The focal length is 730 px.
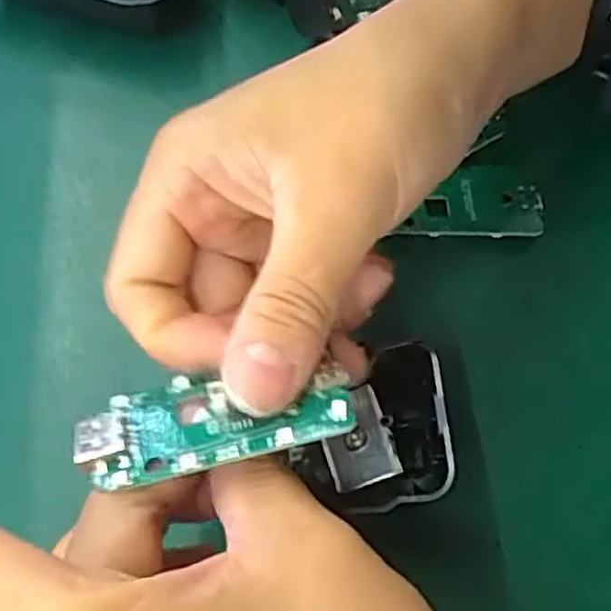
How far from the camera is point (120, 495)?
6.37 inches

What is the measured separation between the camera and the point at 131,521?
6.22 inches

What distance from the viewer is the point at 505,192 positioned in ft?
0.857

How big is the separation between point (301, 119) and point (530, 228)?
114 mm

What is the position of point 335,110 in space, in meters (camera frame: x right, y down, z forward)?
(0.007, -0.045, 0.168)

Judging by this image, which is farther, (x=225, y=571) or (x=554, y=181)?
(x=554, y=181)

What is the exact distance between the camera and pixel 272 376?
16.5cm

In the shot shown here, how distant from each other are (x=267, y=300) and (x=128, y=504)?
0.054 metres

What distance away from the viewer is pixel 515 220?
0.830ft

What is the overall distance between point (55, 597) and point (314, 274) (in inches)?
3.26

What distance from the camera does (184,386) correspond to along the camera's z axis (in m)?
0.184

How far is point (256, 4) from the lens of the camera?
302mm

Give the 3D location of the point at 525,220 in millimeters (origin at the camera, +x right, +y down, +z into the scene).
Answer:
(77, -30, 253)

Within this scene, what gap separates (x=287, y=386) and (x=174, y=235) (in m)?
0.049

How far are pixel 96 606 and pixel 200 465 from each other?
41mm

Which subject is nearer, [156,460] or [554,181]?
[156,460]

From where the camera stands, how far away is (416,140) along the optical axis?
171mm

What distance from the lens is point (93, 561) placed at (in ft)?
0.499

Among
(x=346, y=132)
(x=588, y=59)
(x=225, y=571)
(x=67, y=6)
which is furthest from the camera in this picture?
(x=67, y=6)

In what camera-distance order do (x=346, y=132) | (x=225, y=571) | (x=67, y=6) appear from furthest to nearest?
1. (x=67, y=6)
2. (x=346, y=132)
3. (x=225, y=571)

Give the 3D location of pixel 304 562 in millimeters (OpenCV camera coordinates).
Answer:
(0, 51, 146)

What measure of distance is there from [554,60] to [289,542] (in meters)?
0.183

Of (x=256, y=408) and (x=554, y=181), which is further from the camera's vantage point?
(x=554, y=181)
